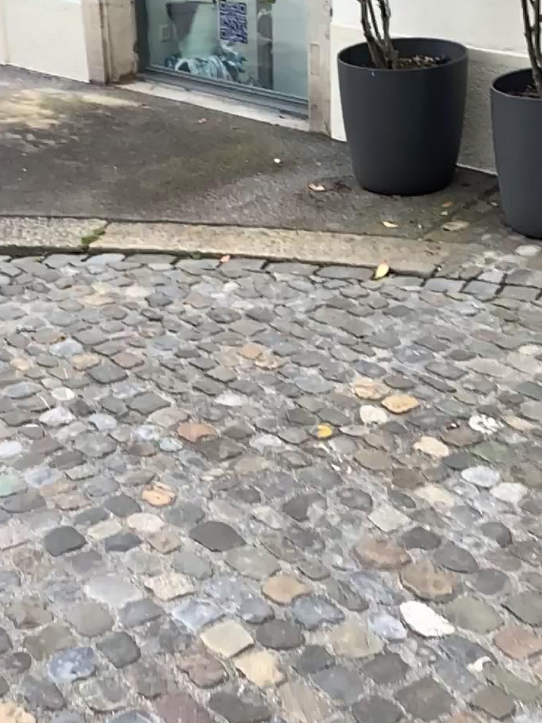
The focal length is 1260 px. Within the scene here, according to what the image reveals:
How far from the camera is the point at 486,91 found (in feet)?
16.2

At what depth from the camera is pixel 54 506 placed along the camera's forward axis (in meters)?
3.03

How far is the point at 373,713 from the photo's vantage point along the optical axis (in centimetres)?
225

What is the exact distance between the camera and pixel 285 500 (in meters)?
2.98

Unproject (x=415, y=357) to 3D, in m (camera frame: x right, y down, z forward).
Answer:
(0.42, -0.01, 3.67)

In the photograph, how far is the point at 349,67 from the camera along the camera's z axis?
16.1 feet

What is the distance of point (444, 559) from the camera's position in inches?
106

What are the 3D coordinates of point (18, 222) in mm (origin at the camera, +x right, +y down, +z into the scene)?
(-987, -550, 5021)

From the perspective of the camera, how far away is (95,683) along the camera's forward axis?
240cm

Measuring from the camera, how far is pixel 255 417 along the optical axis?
11.1 ft

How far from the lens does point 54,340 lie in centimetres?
397
